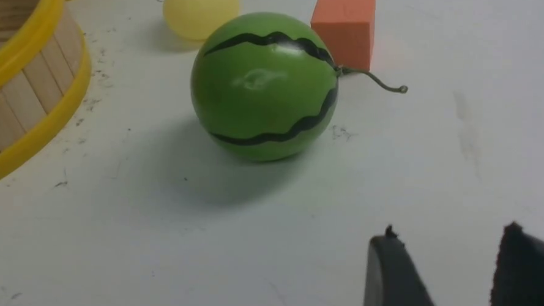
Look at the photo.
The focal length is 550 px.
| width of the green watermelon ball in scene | 7.2cm. |
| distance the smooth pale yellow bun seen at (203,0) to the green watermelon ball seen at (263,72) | 14.5cm. |
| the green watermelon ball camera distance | 25.5cm. |
